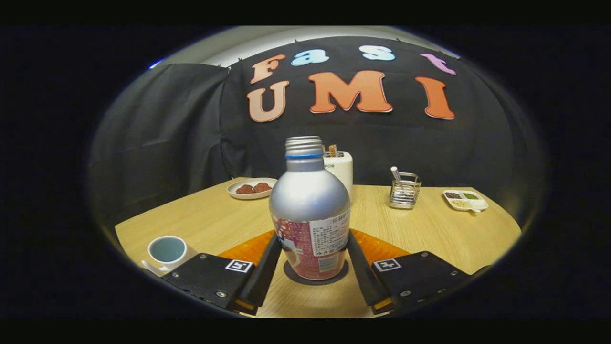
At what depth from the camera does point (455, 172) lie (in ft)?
1.52

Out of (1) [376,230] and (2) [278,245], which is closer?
(2) [278,245]

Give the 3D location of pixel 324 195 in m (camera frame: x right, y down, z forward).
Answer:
(0.004, 0.008, 0.100)

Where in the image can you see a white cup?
(167, 251)

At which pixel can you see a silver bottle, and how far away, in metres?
(310, 200), 0.097 metres

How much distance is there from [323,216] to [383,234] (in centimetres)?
19.1

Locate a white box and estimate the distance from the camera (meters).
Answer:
[341,169], 0.331 meters

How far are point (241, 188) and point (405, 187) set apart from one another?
0.48 m

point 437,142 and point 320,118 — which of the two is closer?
point 437,142

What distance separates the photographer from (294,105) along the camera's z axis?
2.052 feet

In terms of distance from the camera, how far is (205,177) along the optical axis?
895 mm

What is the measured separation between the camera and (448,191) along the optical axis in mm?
370

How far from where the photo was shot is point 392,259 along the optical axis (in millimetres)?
76

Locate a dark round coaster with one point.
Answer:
(334, 278)

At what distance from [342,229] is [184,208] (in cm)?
49.9

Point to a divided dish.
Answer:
(465, 199)

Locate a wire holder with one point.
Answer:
(404, 191)

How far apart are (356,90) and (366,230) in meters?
0.60

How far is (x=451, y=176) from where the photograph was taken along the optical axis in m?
0.48

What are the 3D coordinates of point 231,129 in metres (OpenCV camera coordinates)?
(-0.554, -0.455, 0.884)

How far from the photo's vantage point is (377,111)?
49.4cm

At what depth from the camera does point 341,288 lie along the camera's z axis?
0.14 metres
